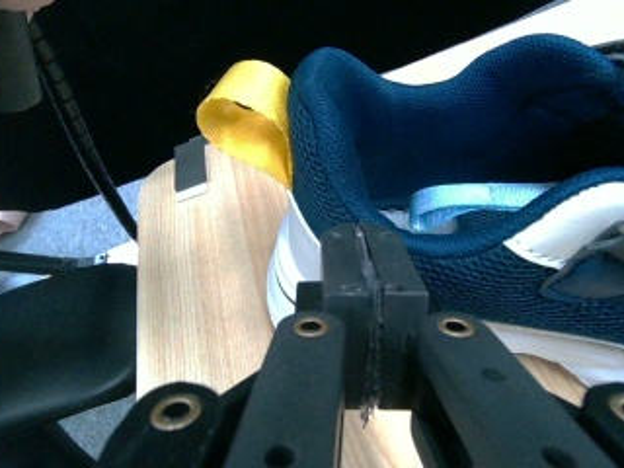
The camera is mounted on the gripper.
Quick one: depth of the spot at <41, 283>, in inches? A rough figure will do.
Maybe 11 inches.

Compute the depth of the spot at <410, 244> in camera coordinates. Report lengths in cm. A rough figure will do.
Maybe 10 centimeters.

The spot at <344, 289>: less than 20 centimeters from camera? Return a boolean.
true

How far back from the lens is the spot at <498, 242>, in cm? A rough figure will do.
The spot at <498, 242> sits about 10 centimeters away.

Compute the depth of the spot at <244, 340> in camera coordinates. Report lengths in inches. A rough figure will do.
The spot at <244, 340> sits about 7 inches away.

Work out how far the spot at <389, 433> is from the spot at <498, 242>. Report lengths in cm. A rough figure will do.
About 8 centimeters, straight-line.

